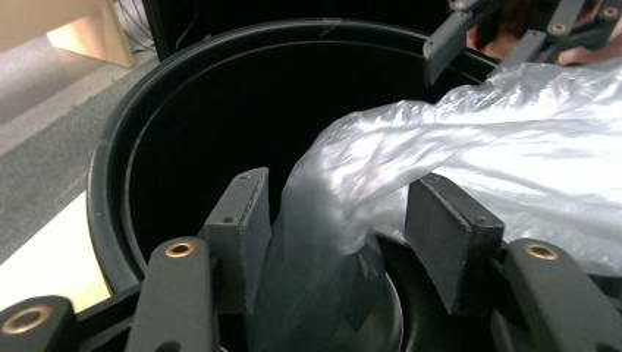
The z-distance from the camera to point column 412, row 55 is 9.4 inches.
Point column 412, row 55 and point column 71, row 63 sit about 86.5 inches from each other.
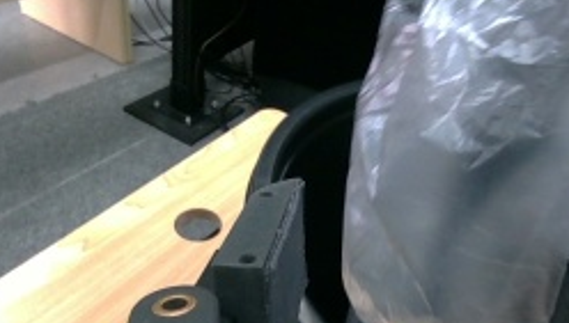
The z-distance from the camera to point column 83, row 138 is 66.4 inches.
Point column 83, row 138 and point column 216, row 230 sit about 50.1 inches from each other.
